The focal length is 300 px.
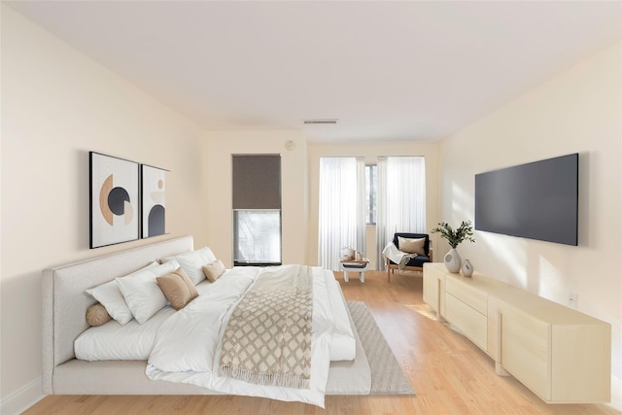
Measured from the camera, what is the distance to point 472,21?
2029 mm

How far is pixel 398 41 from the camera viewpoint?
2260mm

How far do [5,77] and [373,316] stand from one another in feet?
13.1

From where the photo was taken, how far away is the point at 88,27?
213cm

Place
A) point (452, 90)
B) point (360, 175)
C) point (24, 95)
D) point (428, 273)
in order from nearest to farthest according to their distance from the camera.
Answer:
point (24, 95)
point (452, 90)
point (428, 273)
point (360, 175)

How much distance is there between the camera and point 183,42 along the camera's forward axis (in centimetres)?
229

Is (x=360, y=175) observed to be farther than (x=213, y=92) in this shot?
Yes

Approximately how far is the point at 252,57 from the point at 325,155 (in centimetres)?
365

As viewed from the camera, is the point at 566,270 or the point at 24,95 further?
the point at 566,270

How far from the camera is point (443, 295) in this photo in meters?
3.53

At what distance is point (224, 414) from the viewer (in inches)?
80.2

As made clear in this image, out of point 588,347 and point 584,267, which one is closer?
point 588,347

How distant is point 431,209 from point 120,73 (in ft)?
18.1

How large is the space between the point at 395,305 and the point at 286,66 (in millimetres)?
3351

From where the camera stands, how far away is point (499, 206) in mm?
3715

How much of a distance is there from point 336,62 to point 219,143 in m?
3.07

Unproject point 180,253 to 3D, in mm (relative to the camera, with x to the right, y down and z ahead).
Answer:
(-1660, 580, 3766)

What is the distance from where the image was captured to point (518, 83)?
9.98 feet

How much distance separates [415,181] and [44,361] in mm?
5898

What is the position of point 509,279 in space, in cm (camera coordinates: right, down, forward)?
(242, 88, 361)

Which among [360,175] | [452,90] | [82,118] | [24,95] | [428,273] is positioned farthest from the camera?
[360,175]

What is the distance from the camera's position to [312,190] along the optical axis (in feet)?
20.1

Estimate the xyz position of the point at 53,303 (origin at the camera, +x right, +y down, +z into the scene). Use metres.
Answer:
(-1.74, 0.65, 2.01)
